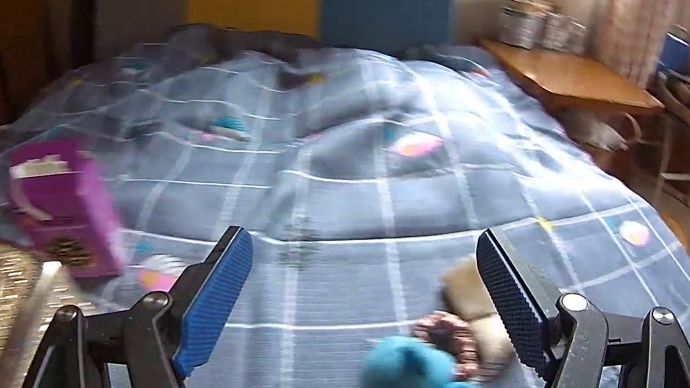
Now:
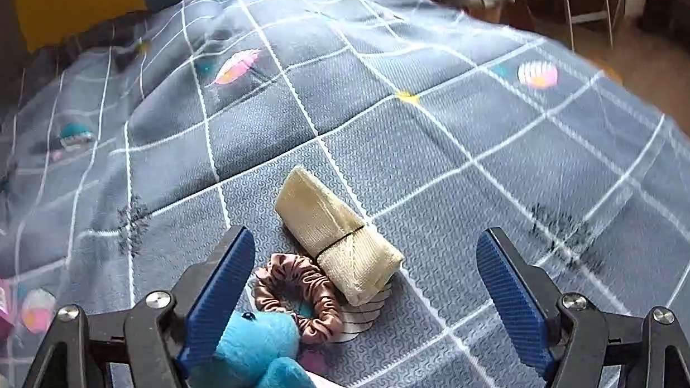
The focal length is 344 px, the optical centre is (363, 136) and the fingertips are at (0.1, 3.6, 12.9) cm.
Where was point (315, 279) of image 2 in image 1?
[464, 337]
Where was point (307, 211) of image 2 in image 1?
[469, 287]
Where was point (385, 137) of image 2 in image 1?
[523, 249]
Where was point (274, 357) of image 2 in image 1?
[450, 380]
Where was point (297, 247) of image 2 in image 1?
[451, 309]
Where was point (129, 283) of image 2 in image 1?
[288, 292]
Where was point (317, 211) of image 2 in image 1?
[477, 290]
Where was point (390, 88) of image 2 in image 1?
[534, 211]
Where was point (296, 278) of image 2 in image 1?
[449, 332]
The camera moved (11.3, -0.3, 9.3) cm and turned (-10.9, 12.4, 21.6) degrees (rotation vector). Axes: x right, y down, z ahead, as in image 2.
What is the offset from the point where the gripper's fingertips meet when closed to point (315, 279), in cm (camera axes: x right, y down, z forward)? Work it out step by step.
Same point in image 1: (464, 337)
Lens distortion: too large to triangulate
Estimated depth: about 21.1 cm
Right of the camera: about -3.2 cm
Down from the camera: about 9.4 cm
From the fingertips = (right, down, depth) - fingertips = (-3.2, 9.4, 21.1) - (0.1, 3.6, 12.9) = (-3.3, 5.8, 8.2) cm
Would the fingertips close on that exact spot? no
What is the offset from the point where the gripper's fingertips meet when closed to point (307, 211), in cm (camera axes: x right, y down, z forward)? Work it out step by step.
Same point in image 1: (469, 287)
Lens distortion: too large to triangulate
Estimated depth: about 24.1 cm
Right of the camera: about -4.0 cm
Down from the camera: about 5.4 cm
From the fingertips = (right, down, depth) - fingertips = (-4.0, 5.4, 24.1) - (0.1, 3.6, 12.9) = (-4.1, 1.8, 11.2) cm
Would the fingertips close on that exact spot? no
